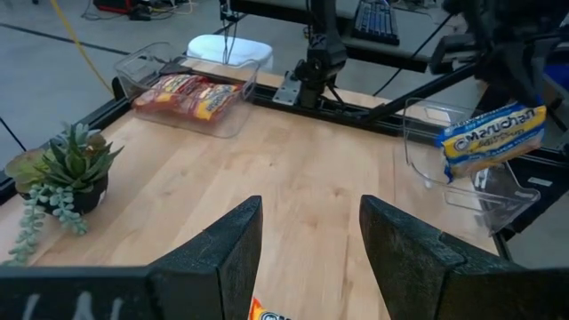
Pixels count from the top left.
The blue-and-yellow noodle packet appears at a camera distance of 34.0 cm.
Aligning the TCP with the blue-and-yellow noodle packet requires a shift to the right.
